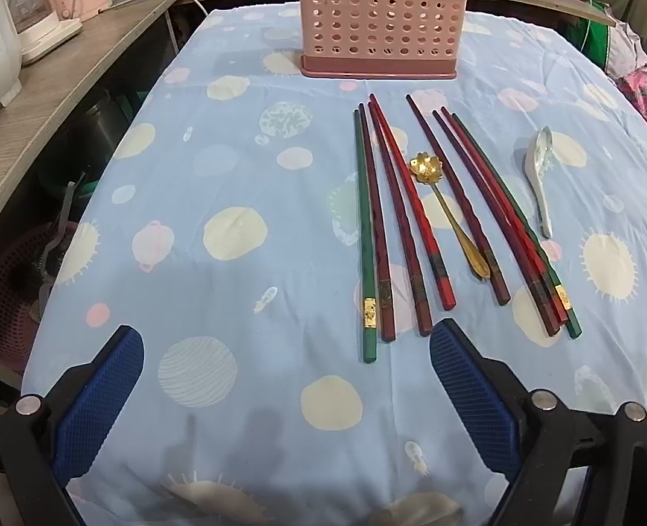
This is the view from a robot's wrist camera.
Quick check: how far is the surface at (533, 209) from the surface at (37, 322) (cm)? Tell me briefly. The 3D distance between the surface at (533, 209) and the surface at (37, 322) comes to 72.7 centimetres.
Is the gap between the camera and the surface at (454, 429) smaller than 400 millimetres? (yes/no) Yes.
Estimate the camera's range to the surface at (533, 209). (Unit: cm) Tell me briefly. From the viewpoint of this photo, the surface at (533, 209) is 26.7 centimetres away.
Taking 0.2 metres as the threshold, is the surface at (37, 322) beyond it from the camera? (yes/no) Yes.
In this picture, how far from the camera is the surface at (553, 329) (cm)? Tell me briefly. In camera coordinates, the surface at (553, 329) has a depth of 20.8 centimetres.
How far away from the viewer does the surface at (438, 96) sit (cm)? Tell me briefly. The surface at (438, 96) appears at a camera distance of 35.0 centimetres.
